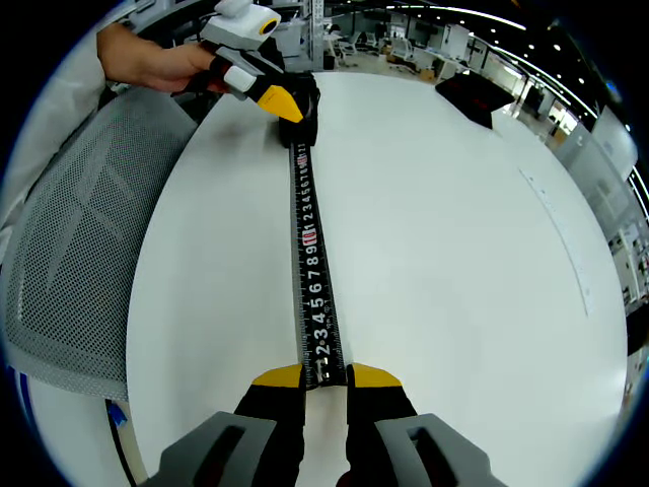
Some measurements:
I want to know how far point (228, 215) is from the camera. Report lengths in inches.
approx. 7.1 in
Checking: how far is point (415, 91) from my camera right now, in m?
approx. 0.360 m
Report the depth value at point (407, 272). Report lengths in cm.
approx. 15.7 cm
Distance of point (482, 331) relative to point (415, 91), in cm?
approx. 50.9 cm
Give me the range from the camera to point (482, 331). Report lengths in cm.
approx. 13.5 cm
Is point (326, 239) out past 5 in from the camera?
yes
